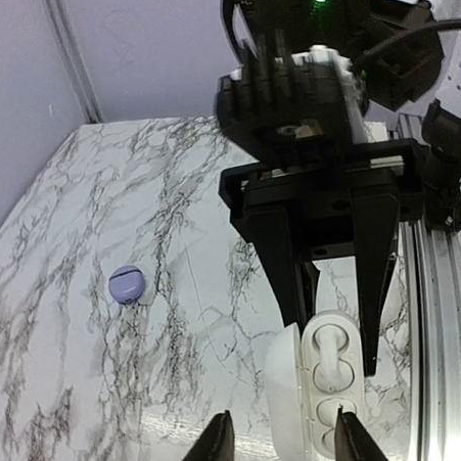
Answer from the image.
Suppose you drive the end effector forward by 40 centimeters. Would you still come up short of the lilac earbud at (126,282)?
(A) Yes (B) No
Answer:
B
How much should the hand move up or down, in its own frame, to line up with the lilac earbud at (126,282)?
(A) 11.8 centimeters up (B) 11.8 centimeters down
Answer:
B
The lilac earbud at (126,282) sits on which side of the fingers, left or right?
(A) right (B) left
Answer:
B
